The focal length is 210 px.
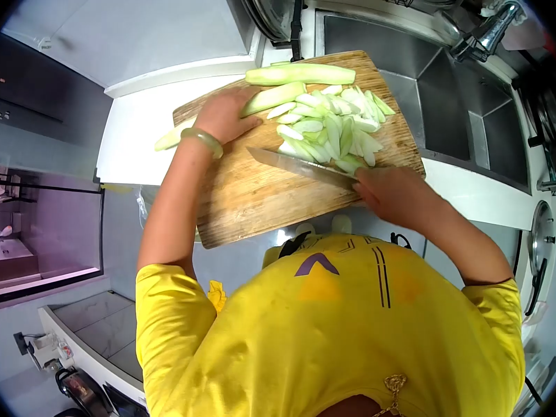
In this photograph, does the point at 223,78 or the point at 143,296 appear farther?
the point at 223,78

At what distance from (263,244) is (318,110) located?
102.3cm

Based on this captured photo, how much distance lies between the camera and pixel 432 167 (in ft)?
1.133

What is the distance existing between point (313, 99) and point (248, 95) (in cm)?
10.9

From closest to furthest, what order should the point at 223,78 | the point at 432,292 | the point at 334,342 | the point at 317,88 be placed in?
the point at 334,342
the point at 432,292
the point at 317,88
the point at 223,78

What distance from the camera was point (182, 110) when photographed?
0.387 meters

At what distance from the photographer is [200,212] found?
0.372 meters

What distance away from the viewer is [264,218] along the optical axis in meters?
0.363

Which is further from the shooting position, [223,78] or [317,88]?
[223,78]

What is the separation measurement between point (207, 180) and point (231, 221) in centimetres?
8.5

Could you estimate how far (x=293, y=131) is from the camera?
0.338 metres

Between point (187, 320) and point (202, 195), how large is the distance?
23.5 centimetres

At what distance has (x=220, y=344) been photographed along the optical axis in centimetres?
16.6

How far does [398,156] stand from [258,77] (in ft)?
0.955

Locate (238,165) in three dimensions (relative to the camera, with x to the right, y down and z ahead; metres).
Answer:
(-0.069, -0.075, 0.368)

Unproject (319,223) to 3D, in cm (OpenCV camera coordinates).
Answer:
(26.9, 9.7, 136.9)

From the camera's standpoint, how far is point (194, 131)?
10.62 inches

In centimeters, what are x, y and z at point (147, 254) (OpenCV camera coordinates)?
(-17.3, 5.9, 24.1)

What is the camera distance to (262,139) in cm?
36.6

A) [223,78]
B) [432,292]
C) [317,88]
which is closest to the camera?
[432,292]

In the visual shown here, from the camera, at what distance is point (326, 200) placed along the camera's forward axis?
0.352 metres

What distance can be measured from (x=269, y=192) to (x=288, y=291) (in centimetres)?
19.3

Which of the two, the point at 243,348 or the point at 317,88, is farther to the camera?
the point at 317,88
